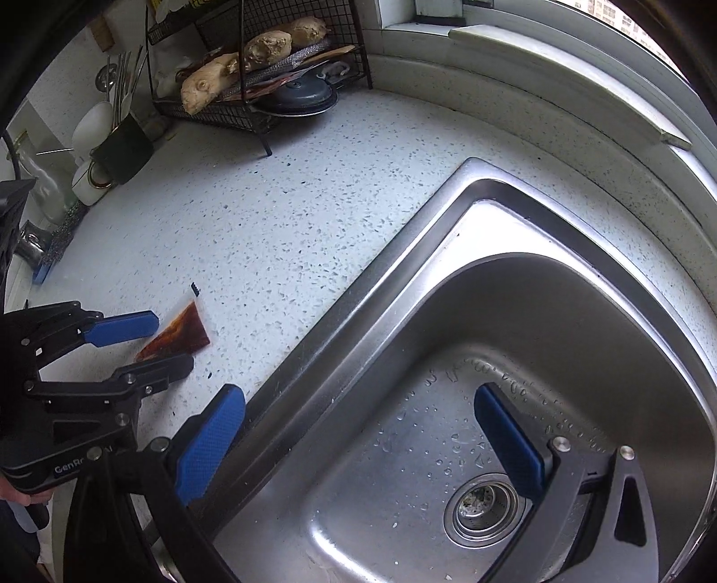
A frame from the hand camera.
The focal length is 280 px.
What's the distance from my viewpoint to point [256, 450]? 11.7 cm, roughly.
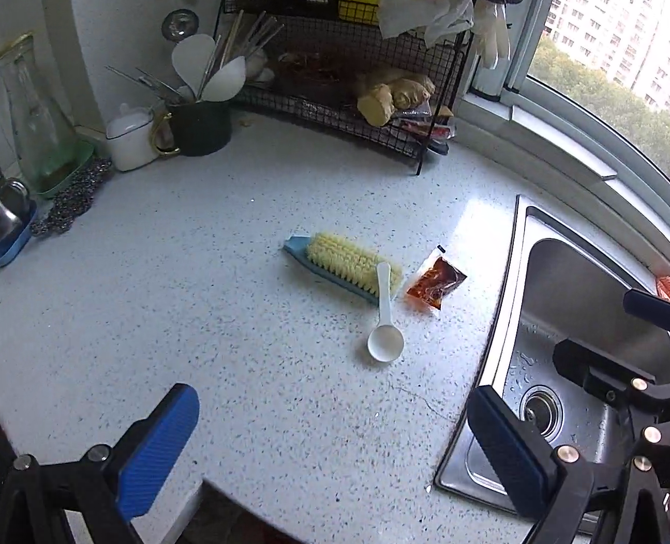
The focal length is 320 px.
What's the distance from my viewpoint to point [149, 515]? 15.6 cm, roughly.
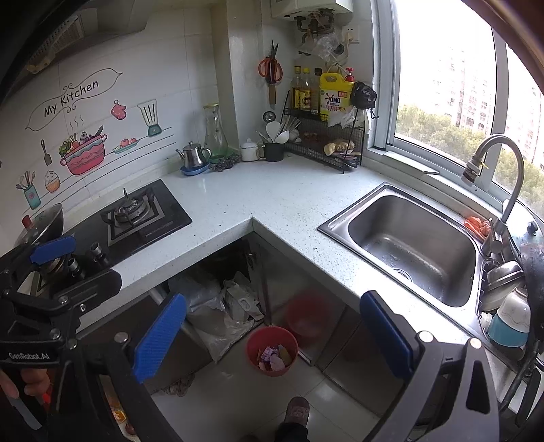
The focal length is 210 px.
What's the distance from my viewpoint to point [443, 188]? 54.4 cm, roughly.
